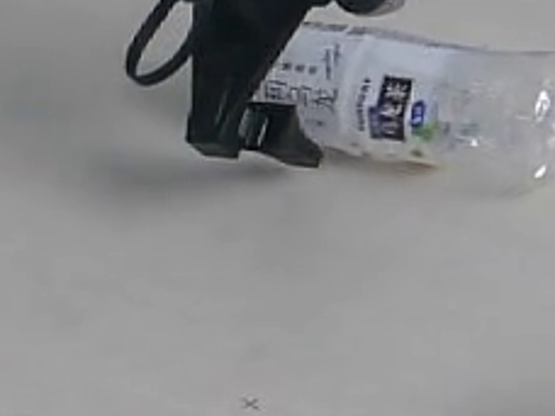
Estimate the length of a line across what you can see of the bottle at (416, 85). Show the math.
Actual span ≈ 5.7 cm
Endpoints: (407, 159), (423, 41)
Span in the image = √((423 − 407)² + (159 − 41)²) = 119 px
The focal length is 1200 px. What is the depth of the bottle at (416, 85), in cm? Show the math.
Distance from the camera = focal length × actual span ÷ span in the image = 1200 × 5.7 ÷ 119 = 57.5 cm
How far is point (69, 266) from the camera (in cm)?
62.1
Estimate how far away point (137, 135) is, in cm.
69.0
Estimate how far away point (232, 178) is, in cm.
64.7
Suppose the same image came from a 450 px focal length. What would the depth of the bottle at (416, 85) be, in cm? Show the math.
Distance from the camera = focal length × actual span ÷ span in the image = 450 × 5.7 ÷ 119 = 21.6 cm
